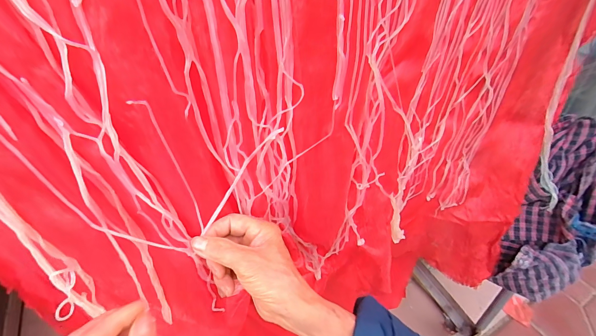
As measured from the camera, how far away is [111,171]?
224mm

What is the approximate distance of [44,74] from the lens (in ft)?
0.583

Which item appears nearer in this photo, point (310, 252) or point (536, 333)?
point (310, 252)

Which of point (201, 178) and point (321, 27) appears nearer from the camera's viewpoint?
point (321, 27)

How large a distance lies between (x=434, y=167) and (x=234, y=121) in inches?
11.49

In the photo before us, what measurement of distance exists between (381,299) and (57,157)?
100.7cm

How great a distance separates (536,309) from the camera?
42.64 inches

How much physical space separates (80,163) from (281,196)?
19.0 centimetres

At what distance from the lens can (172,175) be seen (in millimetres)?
255

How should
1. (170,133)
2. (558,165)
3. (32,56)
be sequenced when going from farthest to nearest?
(558,165)
(170,133)
(32,56)

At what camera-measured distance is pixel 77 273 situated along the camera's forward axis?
282mm

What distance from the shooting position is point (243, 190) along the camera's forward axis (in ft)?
1.032

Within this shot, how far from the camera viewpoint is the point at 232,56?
0.223 metres

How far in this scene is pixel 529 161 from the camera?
0.437 m

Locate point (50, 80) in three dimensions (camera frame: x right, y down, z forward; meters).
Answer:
(-0.146, -0.052, 0.181)

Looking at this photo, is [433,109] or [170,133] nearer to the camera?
[170,133]

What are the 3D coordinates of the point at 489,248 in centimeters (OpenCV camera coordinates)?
(32.1, 13.4, 51.4)

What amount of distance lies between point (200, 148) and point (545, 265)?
1.830 ft

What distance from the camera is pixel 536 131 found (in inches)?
16.76

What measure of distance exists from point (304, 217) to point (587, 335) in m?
1.308

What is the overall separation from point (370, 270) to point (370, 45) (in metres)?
0.335

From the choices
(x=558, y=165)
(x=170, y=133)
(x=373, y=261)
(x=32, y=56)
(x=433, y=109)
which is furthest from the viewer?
(x=558, y=165)

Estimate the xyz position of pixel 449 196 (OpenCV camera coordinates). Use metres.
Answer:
(0.233, 0.043, 0.469)
